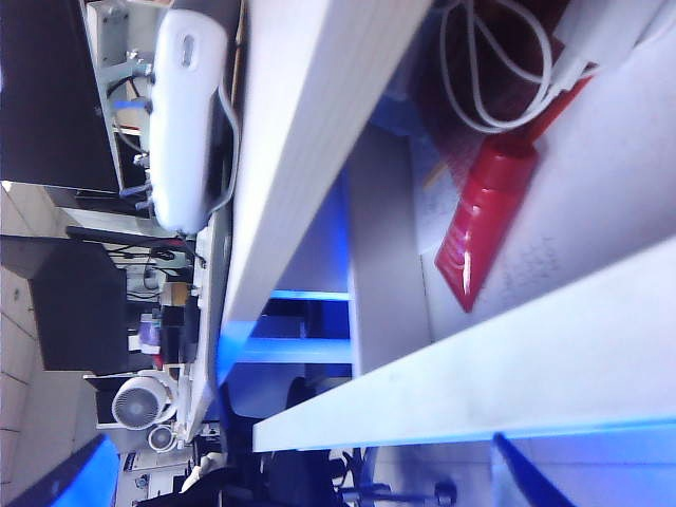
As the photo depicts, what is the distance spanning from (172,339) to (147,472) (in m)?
4.077

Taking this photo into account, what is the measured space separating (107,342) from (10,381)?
397.5cm

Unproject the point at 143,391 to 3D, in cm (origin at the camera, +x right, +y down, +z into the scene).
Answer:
(-81.3, 56.4, 195.2)

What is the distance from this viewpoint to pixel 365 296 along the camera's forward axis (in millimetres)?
400

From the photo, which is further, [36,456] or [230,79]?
[36,456]

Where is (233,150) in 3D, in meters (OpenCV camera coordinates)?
(-0.078, -0.071, 0.338)

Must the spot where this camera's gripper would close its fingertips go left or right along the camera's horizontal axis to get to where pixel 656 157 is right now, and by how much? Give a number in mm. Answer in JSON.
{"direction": "right", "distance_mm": 132}

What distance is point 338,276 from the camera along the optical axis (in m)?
0.424

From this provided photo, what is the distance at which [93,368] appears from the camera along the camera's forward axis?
76.57 inches

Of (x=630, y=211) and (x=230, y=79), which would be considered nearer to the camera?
(x=630, y=211)

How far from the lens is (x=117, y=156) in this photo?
870mm

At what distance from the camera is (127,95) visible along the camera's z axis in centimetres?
86.5

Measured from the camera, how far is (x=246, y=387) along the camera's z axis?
153.2 centimetres

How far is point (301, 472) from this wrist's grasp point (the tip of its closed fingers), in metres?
1.495

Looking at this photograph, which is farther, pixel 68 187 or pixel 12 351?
pixel 12 351

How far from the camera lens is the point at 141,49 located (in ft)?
2.629

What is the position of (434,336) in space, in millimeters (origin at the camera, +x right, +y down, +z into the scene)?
(74, 69, 391)

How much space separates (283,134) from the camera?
164mm

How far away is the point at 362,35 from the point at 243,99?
24.6 centimetres

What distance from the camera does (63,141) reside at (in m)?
0.815

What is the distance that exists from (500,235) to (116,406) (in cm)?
200.7

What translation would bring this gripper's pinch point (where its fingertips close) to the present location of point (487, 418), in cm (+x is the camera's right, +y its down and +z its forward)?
(4.0, -0.1, 0.9)

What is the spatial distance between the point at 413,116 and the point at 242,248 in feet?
0.798

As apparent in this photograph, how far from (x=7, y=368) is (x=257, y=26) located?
5697mm

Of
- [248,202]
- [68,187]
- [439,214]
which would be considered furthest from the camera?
[68,187]

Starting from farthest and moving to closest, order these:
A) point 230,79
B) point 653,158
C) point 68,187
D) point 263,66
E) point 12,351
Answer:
point 12,351
point 68,187
point 230,79
point 263,66
point 653,158

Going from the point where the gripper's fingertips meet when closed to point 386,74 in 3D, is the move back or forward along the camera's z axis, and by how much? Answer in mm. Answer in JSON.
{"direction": "forward", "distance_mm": 36}
